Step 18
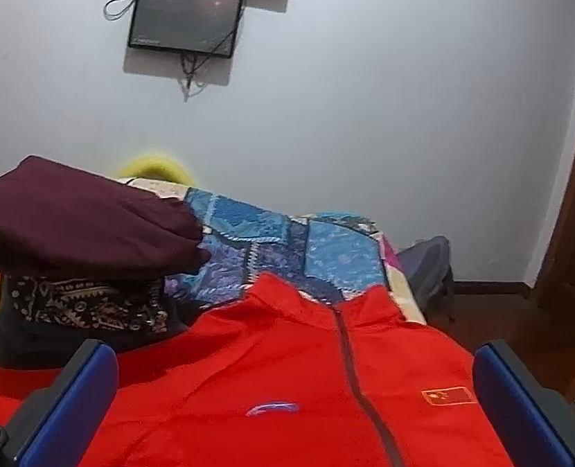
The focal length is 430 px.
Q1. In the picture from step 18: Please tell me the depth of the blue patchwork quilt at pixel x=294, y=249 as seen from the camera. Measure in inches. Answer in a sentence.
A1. From where the picture was taken, the blue patchwork quilt at pixel x=294, y=249 is about 35.6 inches away.

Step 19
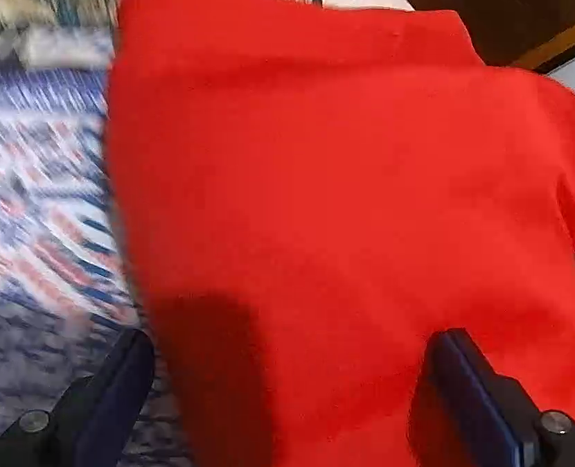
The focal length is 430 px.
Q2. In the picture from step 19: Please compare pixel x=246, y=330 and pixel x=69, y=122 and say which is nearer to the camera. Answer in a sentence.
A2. Weighing pixel x=246, y=330 against pixel x=69, y=122 for camera distance, the nearer is pixel x=246, y=330.

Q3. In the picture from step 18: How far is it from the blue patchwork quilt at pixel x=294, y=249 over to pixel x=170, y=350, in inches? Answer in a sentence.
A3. The estimated distance from pixel x=170, y=350 to the blue patchwork quilt at pixel x=294, y=249 is 18.1 inches.

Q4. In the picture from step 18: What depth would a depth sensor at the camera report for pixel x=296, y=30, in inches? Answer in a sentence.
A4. The range from the camera to pixel x=296, y=30 is 57.2 inches.

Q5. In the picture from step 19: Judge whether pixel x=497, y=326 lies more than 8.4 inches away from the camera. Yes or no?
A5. no

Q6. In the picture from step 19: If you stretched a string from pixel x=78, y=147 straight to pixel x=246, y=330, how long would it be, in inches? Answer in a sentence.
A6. The straight-line distance between pixel x=78, y=147 and pixel x=246, y=330 is 3.7 inches.

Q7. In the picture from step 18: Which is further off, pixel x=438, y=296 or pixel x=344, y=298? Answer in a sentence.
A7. Seen from the camera, of pixel x=438, y=296 and pixel x=344, y=298 the further one is pixel x=438, y=296.

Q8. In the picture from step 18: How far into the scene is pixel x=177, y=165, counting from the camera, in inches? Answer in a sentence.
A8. The depth of pixel x=177, y=165 is 60.6 inches.

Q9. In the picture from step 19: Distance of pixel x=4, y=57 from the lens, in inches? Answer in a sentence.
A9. Relative to the camera, pixel x=4, y=57 sits at a depth of 5.8 inches.

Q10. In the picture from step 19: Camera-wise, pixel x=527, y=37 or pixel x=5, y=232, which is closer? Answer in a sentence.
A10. Of pixel x=527, y=37 and pixel x=5, y=232, the lower depth value goes to pixel x=5, y=232.

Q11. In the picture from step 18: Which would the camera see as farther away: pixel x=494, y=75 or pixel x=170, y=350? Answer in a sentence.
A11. Comparing how far pixel x=494, y=75 and pixel x=170, y=350 are from the camera, the farther is pixel x=494, y=75.

